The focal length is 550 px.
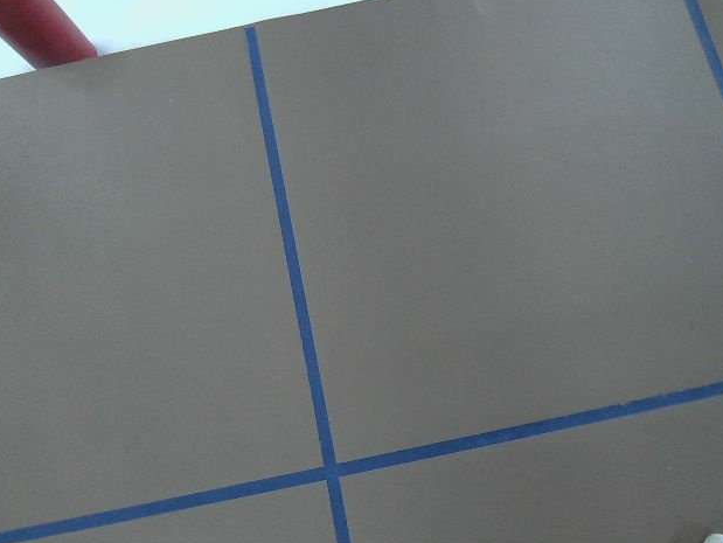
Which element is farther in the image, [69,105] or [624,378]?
[69,105]

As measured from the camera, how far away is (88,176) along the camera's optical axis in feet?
1.62

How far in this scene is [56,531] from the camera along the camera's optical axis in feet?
1.40

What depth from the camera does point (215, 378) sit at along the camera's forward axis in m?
0.45

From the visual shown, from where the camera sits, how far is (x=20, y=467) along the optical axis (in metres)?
0.44

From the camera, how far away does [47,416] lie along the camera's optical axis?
448 millimetres

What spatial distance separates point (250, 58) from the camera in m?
0.51

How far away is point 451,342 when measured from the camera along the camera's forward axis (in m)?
0.45

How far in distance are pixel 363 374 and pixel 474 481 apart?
120 millimetres

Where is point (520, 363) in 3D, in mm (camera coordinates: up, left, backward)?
(-74, -128, -441)

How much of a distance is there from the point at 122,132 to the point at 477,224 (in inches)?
12.93

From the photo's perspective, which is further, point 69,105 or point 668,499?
point 69,105

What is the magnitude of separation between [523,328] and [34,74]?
50.2 cm

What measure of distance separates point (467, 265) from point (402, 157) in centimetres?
11.2

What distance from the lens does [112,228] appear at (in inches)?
18.97

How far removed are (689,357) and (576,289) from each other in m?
0.10

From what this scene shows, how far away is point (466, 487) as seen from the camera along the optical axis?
0.42 meters

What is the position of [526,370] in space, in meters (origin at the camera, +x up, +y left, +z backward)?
(-0.080, -0.132, -0.440)

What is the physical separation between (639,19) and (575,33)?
0.196 feet

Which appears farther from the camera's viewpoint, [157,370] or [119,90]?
[119,90]

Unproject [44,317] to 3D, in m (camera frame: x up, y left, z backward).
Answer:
(-0.039, 0.269, -0.467)
